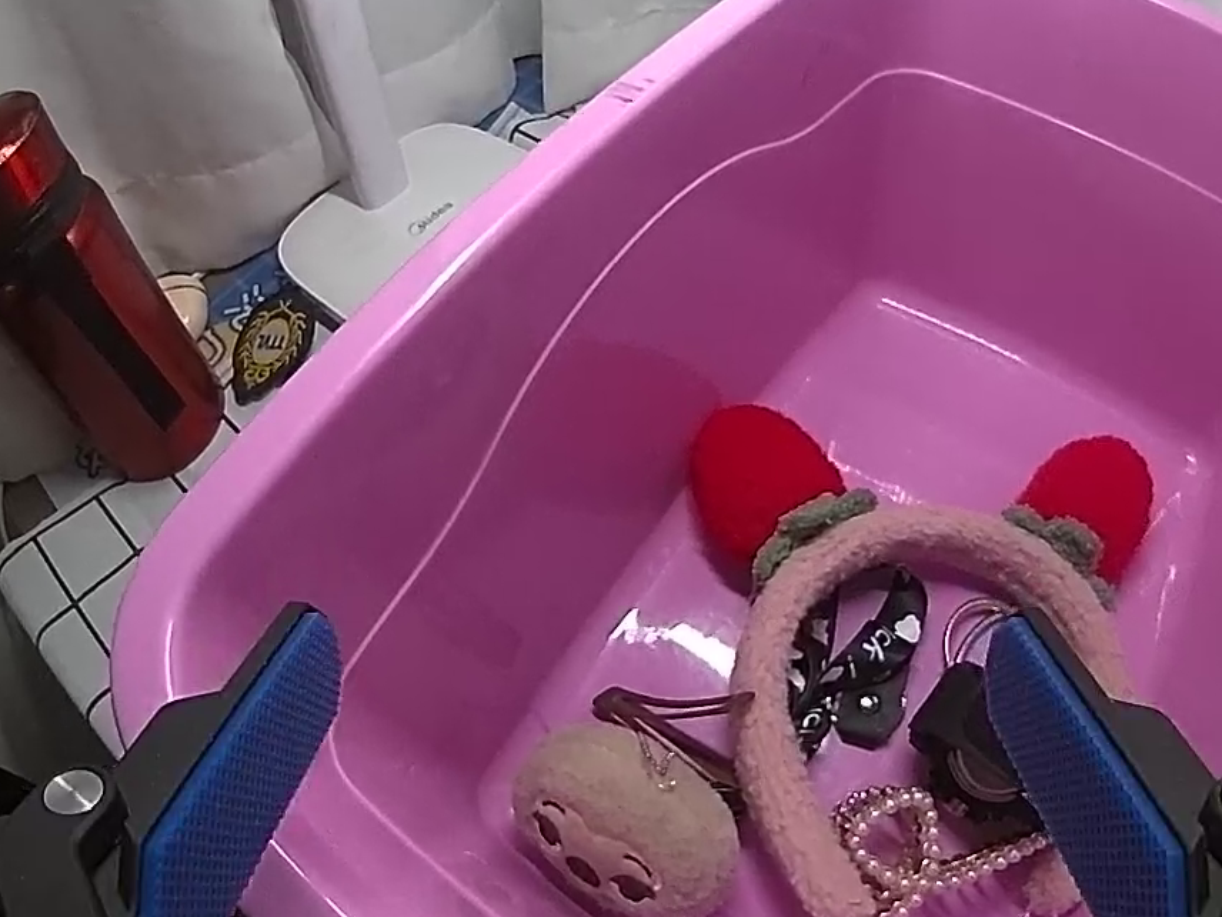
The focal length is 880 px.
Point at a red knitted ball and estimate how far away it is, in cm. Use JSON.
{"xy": [754, 464], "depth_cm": 31.8}
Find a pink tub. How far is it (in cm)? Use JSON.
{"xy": [952, 193], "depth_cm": 35.2}
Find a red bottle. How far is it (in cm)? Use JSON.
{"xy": [40, 246], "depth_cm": 26.1}
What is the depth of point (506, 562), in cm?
24.4
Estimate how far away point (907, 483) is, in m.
0.35
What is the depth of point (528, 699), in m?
0.29
